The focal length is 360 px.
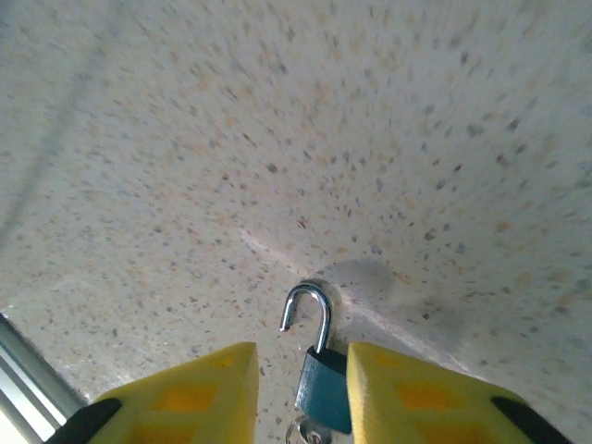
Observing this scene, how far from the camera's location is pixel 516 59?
0.328 feet

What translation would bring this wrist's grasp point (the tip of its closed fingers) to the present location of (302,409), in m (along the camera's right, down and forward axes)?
(0.001, 0.035, 0.043)

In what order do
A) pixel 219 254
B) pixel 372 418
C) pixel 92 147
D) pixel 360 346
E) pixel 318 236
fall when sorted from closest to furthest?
1. pixel 372 418
2. pixel 360 346
3. pixel 318 236
4. pixel 219 254
5. pixel 92 147

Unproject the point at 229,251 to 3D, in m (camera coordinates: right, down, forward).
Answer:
(-0.029, 0.011, 0.155)

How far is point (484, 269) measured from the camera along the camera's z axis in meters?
0.111

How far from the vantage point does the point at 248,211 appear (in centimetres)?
14.8

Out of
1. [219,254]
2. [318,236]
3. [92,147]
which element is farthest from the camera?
[92,147]

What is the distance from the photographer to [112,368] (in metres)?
0.207

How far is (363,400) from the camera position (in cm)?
7.3

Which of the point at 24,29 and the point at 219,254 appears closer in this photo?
the point at 219,254

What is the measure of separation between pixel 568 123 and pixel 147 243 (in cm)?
17.2

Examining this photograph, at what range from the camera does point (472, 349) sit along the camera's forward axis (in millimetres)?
116

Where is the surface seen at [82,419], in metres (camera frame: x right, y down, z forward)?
(-0.036, 0.032, 0.059)

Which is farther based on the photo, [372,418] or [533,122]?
[533,122]

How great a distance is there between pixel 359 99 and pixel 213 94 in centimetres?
6.3

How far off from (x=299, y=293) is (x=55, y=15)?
7.53 inches

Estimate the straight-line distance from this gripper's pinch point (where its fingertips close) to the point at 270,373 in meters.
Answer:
0.069

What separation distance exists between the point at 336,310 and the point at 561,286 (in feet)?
0.234

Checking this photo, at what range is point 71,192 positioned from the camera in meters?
0.201

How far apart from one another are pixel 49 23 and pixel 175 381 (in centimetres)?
21.1

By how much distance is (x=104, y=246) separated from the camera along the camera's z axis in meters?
0.194

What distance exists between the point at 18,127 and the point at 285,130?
7.29 inches

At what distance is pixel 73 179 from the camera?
0.652ft

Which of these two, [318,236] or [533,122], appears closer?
[533,122]

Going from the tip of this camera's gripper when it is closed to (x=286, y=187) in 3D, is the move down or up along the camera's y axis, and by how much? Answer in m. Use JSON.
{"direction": "up", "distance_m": 0.049}

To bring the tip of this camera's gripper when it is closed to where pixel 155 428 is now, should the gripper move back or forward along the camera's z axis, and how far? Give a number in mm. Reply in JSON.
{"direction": "back", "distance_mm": 33}

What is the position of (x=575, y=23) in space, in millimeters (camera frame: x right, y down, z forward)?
(72, -52, 93)
